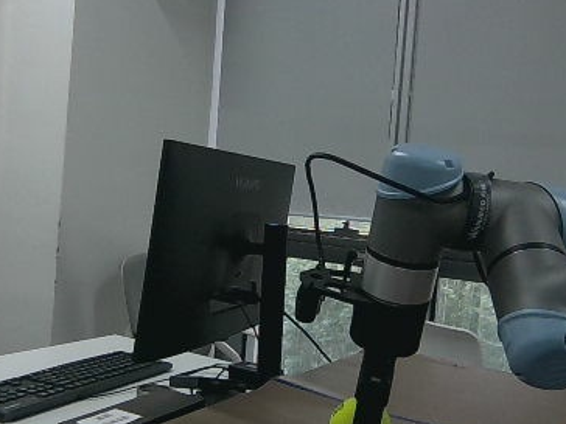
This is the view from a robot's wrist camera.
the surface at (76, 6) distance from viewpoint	219.8 centimetres.
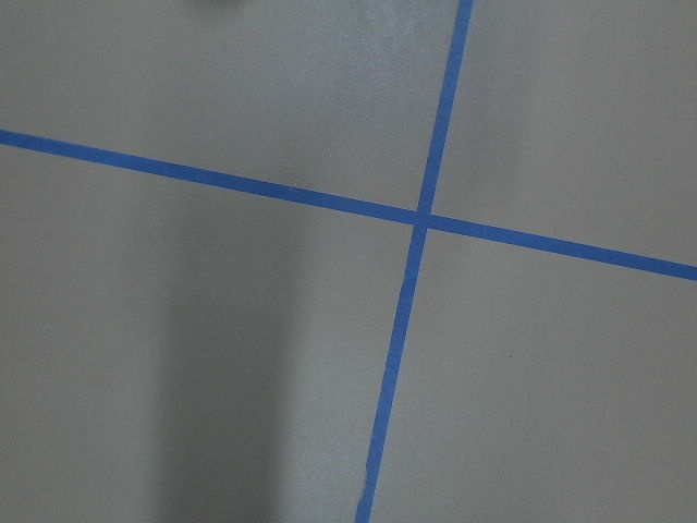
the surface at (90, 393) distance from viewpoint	35.8 centimetres.
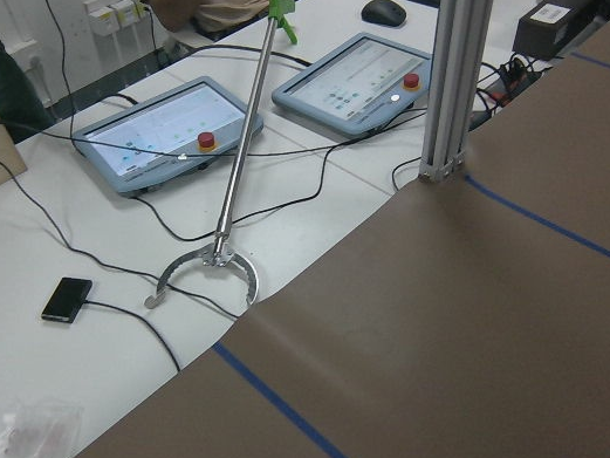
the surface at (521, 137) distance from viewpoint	79.8 centimetres.
